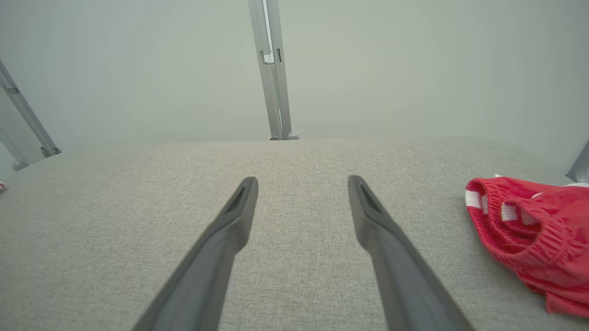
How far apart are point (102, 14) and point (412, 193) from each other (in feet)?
2.943

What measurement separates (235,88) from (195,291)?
0.710 m

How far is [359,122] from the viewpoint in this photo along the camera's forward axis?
2.370ft

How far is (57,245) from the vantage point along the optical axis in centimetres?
25.6

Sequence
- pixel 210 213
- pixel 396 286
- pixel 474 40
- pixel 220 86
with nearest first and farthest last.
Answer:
pixel 396 286 → pixel 210 213 → pixel 474 40 → pixel 220 86

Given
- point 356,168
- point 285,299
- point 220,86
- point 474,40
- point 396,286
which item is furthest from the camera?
point 220,86

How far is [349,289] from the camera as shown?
0.623 ft

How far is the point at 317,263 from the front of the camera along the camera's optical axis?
0.211 m

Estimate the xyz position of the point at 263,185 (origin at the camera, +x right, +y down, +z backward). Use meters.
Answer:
(-0.043, 0.029, -0.311)

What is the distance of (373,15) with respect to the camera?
0.558 meters

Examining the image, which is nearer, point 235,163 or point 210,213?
point 210,213

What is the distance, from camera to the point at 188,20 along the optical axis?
0.605 meters

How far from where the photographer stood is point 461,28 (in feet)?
1.786

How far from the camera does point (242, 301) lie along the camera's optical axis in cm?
18.9

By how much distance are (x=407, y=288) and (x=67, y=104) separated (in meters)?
1.183

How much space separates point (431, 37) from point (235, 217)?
0.693 meters

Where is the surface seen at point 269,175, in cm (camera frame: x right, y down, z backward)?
(-3.7, 1.7, -33.3)

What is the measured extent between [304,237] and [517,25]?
2.384ft

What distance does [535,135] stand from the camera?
2.141 feet

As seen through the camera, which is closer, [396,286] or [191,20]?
[396,286]

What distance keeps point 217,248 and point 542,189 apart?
12.80 inches

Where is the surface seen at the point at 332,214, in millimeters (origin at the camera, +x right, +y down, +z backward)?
(41, 57, -258)

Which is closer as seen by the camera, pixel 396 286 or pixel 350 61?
pixel 396 286
